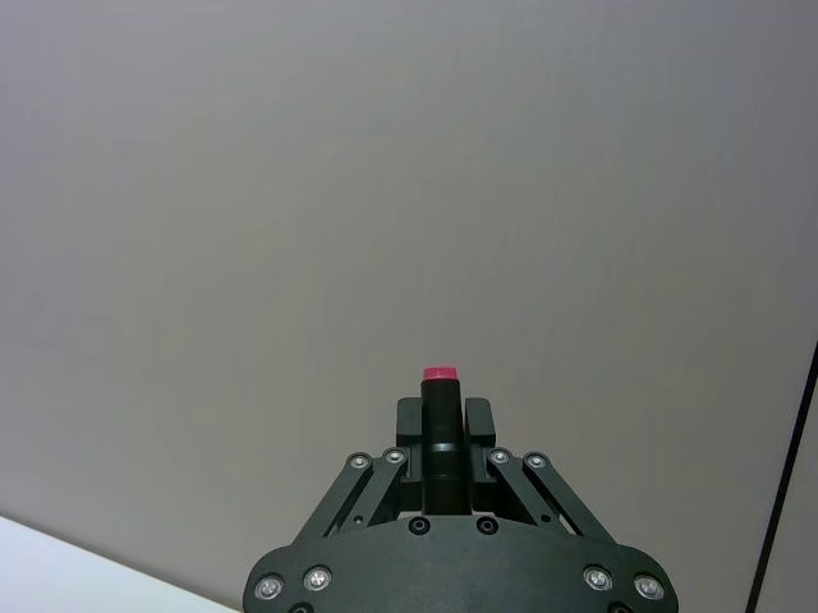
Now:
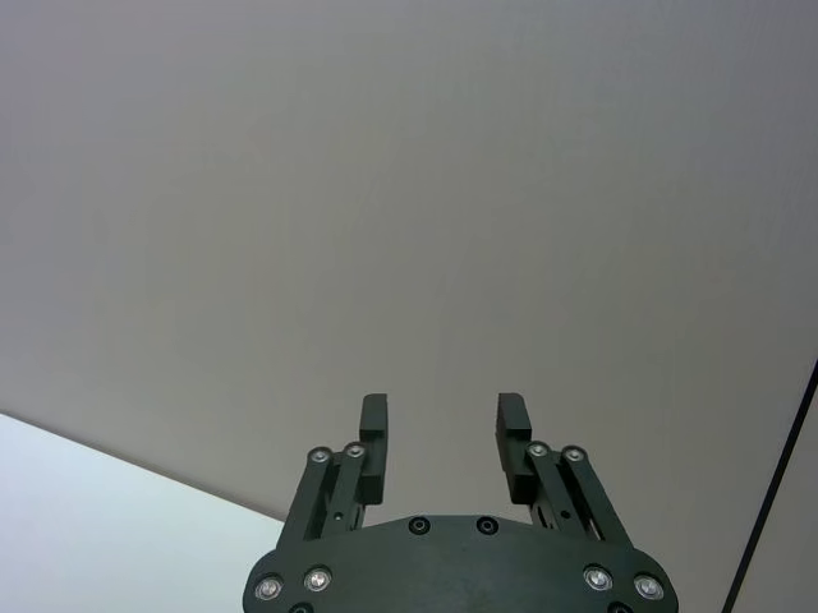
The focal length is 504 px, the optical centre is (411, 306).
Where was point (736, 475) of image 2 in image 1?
[718, 575]
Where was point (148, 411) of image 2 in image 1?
[132, 506]
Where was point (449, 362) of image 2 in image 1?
hidden
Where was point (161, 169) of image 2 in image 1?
[149, 271]
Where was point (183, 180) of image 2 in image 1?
[169, 282]
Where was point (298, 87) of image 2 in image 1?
[279, 199]
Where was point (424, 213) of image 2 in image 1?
[401, 317]
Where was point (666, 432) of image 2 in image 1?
[645, 530]
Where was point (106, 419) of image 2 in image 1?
[89, 514]
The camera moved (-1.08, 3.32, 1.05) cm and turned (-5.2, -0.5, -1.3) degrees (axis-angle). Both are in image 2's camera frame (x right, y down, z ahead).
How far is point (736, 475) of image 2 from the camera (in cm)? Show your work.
In image 1: (718, 575)
Lens distortion: small
Without the rotation = (718, 575) rotated by (5.2, 0.5, 1.3) degrees = (705, 527)
Parallax in y = 527 - 475 = 52 px
Pixels from centre = 527 - 306 = 221 px
Depth = (focal length * move down - pixels from centre * move ahead) / parallax = (504 * 3.32 - 221 * 1.05) / 52 = (1673.28 - 232.05) / 52 = 1441.23 / 52 = 27.7 cm
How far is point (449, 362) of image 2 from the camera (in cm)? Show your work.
In image 1: hidden, so can't triangulate
Estimated depth: about 30.8 cm
